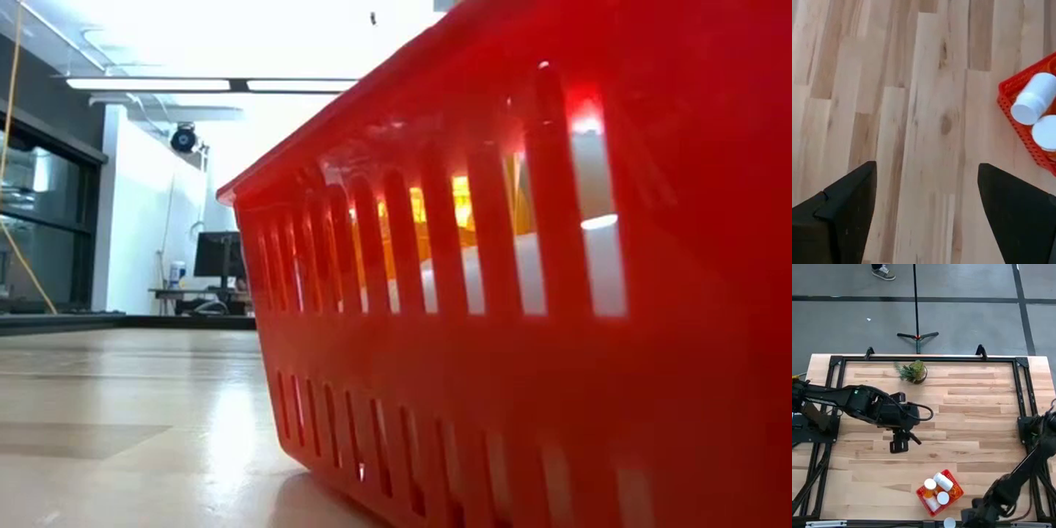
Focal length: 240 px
L/R of the pill bottles near [1053, 133] w.r.t. gripper:
right
